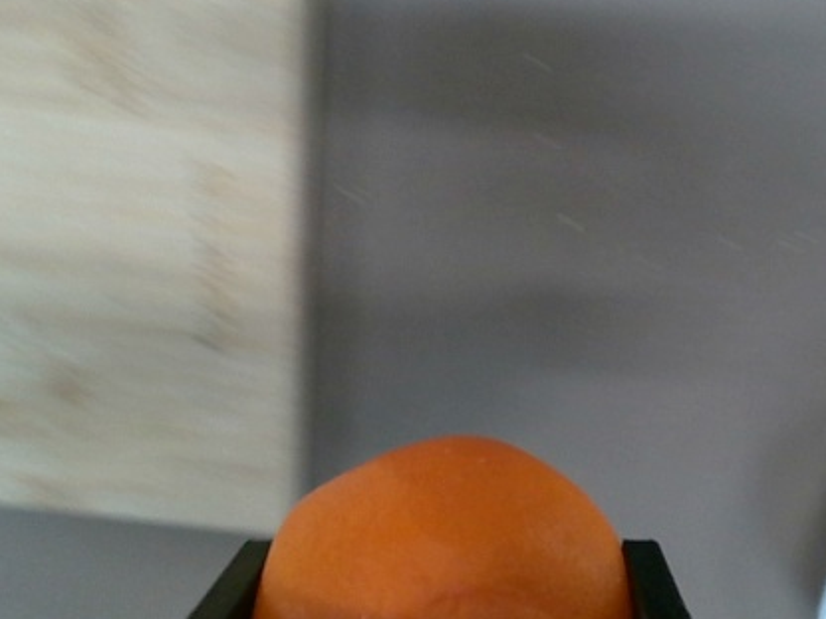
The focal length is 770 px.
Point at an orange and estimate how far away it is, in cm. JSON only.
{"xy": [441, 608], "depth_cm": 11.6}
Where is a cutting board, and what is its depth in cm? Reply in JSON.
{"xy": [84, 8], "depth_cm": 21.4}
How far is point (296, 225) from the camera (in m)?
0.245
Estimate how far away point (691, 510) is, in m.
0.316
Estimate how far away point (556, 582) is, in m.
0.122
